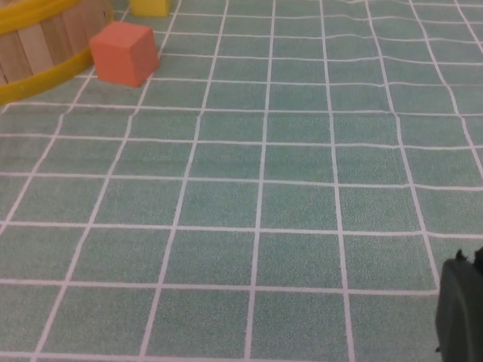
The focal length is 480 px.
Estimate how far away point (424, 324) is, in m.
0.241
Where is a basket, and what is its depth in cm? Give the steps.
Position in the image: (8, 57)
Opposite edges: (6, 6), (28, 96)
Apparent size = √((28 - 6)² + (96 - 6)²) = 93 px
True size ≈ 7.0 cm
Depth = focal length · true size / apparent size = 480 · 7.0 / 93 = 36.1 cm
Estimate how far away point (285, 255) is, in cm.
27.7
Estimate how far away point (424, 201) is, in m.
0.300
